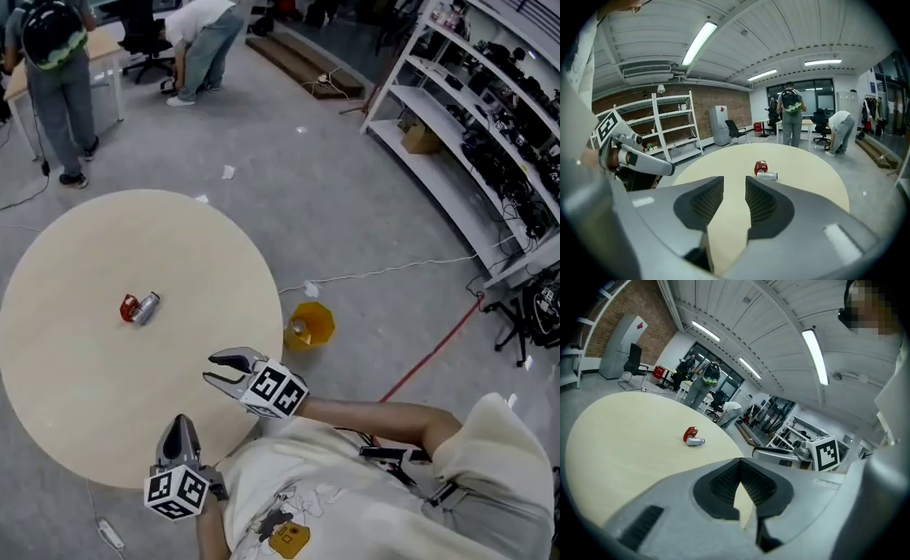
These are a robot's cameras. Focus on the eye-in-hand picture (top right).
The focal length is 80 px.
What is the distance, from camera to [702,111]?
2.97 meters

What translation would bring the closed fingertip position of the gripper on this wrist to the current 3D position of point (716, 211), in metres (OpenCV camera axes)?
(-0.064, 0.241, 0.142)

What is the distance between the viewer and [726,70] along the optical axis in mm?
2631

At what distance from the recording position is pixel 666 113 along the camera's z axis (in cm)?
162.1

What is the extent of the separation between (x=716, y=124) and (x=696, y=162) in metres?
2.36

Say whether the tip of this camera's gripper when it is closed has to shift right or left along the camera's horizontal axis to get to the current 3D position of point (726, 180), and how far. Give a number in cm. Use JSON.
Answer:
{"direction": "left", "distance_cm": 4.3}

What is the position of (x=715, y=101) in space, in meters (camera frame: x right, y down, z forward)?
(-0.884, -1.494, 3.331)

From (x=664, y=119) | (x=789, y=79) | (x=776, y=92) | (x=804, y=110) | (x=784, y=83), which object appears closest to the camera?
(x=804, y=110)

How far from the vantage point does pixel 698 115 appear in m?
2.89

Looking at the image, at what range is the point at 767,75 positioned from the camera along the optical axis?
11.157 ft

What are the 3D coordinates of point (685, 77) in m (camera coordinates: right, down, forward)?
(-1.545, -1.831, 1.980)

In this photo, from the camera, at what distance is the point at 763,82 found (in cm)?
409.6

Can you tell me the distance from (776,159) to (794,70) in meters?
4.32

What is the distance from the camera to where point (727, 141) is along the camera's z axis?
323.2 cm

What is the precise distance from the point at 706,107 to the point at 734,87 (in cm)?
168.7

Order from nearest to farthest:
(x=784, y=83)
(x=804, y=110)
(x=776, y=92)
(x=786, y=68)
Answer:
(x=804, y=110)
(x=786, y=68)
(x=784, y=83)
(x=776, y=92)

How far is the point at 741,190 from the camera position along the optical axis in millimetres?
351

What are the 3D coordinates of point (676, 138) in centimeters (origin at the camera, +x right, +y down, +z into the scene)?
(-194.2, 6.4, 238.2)

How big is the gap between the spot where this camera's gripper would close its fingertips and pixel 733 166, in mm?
469

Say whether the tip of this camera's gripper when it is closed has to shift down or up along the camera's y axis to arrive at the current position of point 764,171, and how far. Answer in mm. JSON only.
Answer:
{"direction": "down", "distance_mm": 136}

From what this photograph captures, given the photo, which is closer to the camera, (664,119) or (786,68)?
(664,119)

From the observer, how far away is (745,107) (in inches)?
187.43

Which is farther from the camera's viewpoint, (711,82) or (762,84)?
(762,84)

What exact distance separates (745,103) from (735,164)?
4749 millimetres

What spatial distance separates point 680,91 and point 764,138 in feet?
12.15

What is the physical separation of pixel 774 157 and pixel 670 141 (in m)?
2.88

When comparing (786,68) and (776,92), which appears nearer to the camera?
(786,68)
